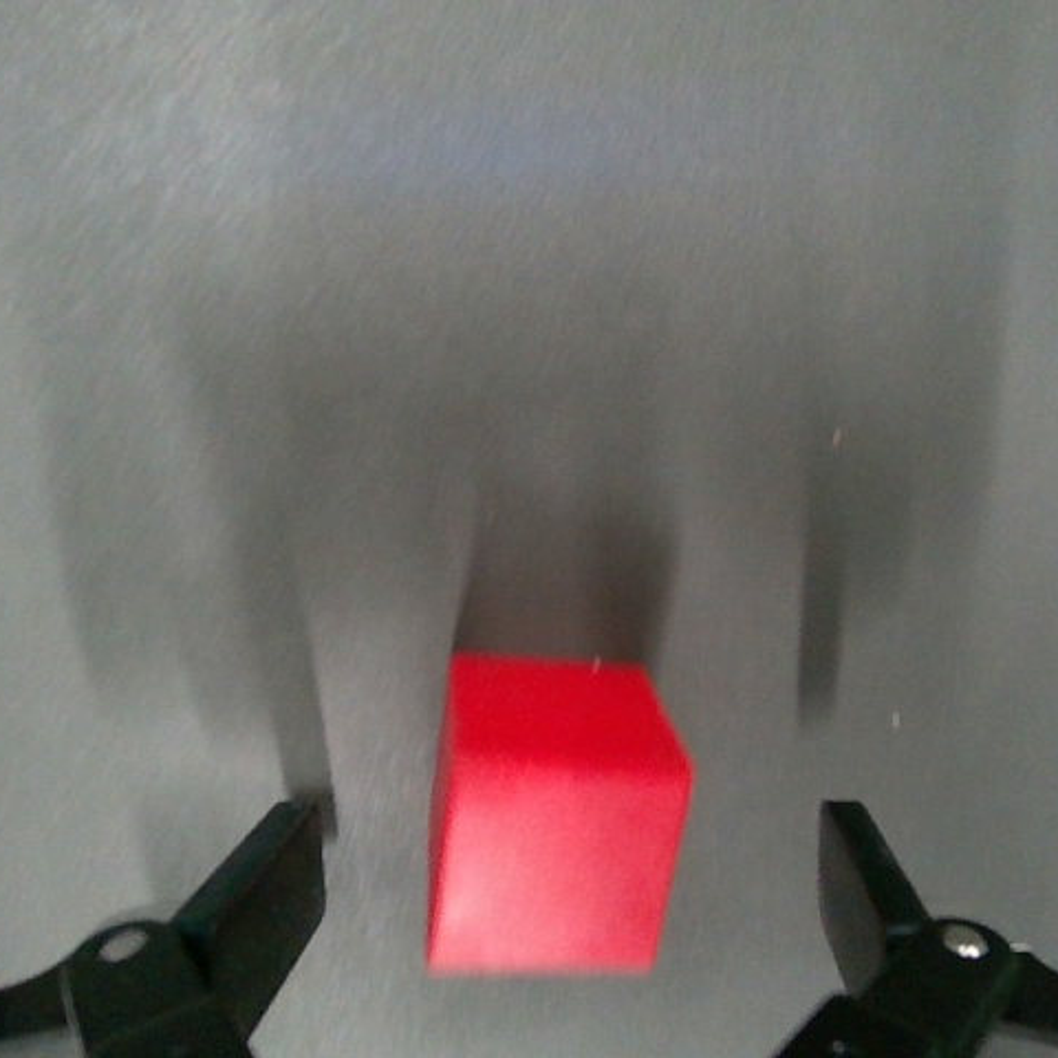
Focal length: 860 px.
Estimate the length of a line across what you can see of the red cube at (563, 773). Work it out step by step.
True span ≈ 5.1 cm
Edges: (551, 973), (570, 661)
Span in the image = √((570 - 551)² + (973 - 661)²) = 313 px
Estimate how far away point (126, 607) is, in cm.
13.9
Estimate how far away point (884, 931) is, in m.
0.113
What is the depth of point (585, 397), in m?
0.145
